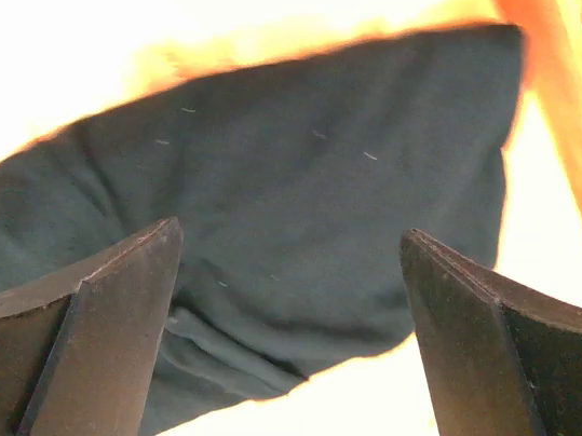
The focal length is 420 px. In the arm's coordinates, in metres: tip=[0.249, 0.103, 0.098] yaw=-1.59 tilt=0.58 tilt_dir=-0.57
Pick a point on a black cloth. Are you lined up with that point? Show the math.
Black cloth: at (295, 168)
Where the gripper would land: (243, 167)
Offset right in the picture: about 0.026 m
Offset up in the picture: about -0.003 m
Picture right, in the arm's axes = (cos(yaw), sin(yaw)) = (cos(-1.59), sin(-1.59)) = (-0.019, -1.000)
Picture up, in the arm's axes = (-sin(yaw), cos(yaw)) = (1.000, -0.019)
Move = offset right * picture right + offset up * picture up = 0.026 * (-0.019, -1.000) + (-0.003) * (1.000, -0.019) = (-0.003, -0.026) m
Target = tip + move = (0.249, 0.103) + (-0.003, -0.026) = (0.246, 0.077) m
Length of the move = sqrt((-0.003)^2 + (-0.026)^2) = 0.026 m
Lined up (within 0.02 m)? 0.026 >= 0.02, so no
